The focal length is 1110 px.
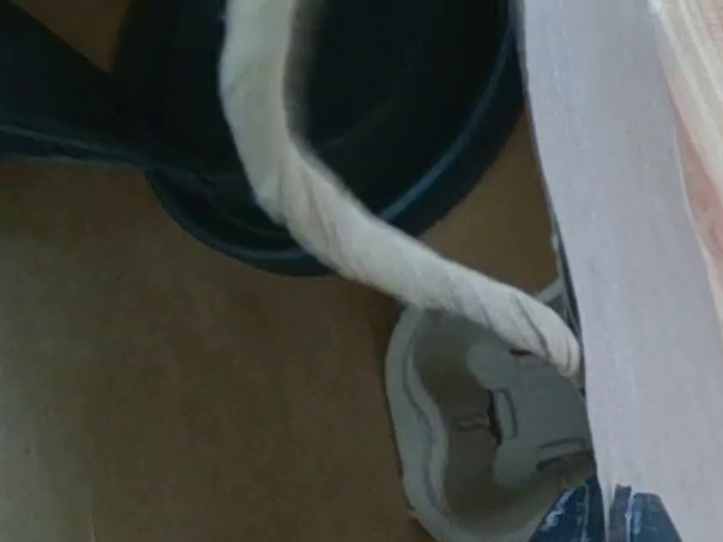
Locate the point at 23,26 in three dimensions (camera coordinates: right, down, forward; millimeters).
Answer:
(-58, -42, 218)

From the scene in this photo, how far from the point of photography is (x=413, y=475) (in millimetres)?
395

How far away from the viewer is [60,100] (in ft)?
0.670

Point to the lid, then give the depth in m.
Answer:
[346,55], 0.203 m

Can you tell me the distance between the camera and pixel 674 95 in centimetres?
47.5

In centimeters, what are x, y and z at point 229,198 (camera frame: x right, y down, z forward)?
(-2.4, -1.4, 23.1)

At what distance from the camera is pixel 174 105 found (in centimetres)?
23.0

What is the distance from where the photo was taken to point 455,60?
0.200 metres

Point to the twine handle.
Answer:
(346,210)

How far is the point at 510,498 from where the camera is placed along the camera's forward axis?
39.8cm

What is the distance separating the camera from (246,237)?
233 millimetres

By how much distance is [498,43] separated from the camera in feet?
0.656
